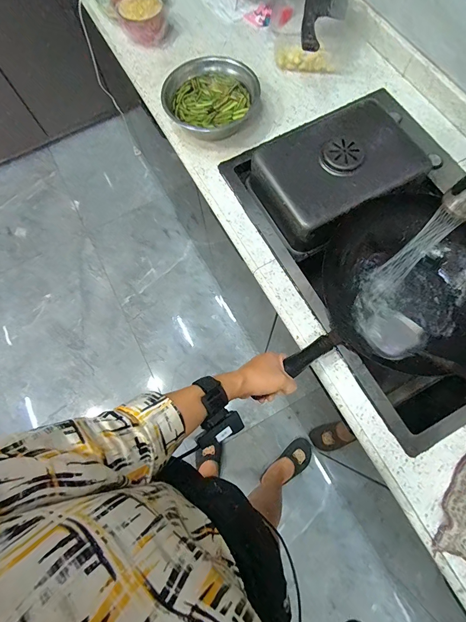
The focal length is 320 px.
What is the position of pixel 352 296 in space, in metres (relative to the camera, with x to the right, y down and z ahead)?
(0.242, -0.028, 0.644)

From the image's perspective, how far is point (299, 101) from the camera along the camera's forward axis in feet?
2.566

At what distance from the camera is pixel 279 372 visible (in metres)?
0.496

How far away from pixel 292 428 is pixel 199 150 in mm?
1085

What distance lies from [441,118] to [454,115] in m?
0.025

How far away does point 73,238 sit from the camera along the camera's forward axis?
1594mm

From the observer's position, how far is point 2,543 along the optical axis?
194 mm

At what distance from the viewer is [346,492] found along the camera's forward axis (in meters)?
1.232

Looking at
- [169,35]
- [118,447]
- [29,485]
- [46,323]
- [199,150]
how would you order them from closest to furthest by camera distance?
[29,485] → [118,447] → [199,150] → [169,35] → [46,323]

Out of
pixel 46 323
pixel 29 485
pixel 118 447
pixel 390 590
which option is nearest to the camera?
pixel 29 485

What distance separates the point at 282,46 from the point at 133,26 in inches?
16.09

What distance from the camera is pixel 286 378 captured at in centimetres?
49.7

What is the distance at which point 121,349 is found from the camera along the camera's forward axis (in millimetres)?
1415

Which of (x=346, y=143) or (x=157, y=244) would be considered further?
(x=157, y=244)

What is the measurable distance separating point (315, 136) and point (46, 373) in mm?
1365

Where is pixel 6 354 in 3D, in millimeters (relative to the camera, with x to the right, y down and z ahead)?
(-1005, 191, 1415)

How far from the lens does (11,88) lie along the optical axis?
1641mm

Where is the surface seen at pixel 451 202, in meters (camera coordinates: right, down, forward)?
(0.301, -0.149, 0.438)

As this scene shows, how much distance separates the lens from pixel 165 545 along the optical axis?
0.237 m

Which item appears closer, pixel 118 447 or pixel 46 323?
pixel 118 447

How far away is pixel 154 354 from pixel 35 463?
1153mm

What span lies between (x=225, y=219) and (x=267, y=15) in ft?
2.152
